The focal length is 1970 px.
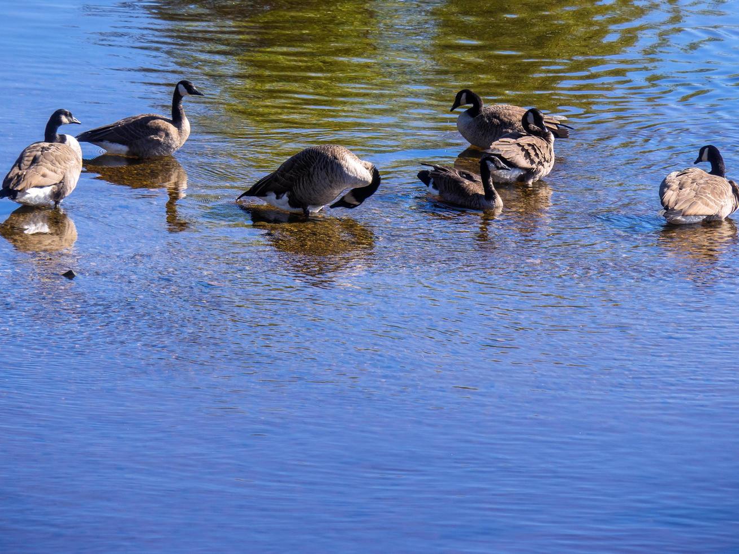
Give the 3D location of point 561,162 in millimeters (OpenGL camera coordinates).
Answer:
(2325, 1389, -23846)

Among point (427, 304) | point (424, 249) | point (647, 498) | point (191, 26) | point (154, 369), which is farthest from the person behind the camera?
point (191, 26)

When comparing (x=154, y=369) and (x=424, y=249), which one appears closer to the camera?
(x=154, y=369)

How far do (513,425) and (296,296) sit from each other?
428cm

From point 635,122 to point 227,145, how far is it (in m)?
5.80

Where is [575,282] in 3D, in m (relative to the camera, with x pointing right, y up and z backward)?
(1.68, -0.04, -16.06)

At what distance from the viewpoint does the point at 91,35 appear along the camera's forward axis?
113ft

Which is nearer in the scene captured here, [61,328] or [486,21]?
[61,328]

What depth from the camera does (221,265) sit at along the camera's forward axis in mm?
16546

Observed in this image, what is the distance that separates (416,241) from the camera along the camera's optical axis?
18297 mm

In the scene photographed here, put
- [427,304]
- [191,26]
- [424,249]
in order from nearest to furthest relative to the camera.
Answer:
1. [427,304]
2. [424,249]
3. [191,26]

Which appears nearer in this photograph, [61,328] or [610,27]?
[61,328]

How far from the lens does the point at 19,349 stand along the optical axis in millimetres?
13060

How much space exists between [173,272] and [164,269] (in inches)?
5.0

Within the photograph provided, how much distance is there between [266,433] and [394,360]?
218 centimetres

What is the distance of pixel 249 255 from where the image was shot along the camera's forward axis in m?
17.2

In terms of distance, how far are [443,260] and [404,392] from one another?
5.01 metres

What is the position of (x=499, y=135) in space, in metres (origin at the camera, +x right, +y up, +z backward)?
(1.62, 1.76, -24.56)

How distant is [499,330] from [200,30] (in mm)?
23311

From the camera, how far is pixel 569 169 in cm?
2328

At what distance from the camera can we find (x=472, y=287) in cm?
1581

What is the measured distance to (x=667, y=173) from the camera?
2246 cm

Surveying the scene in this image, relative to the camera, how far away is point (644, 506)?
32.1ft
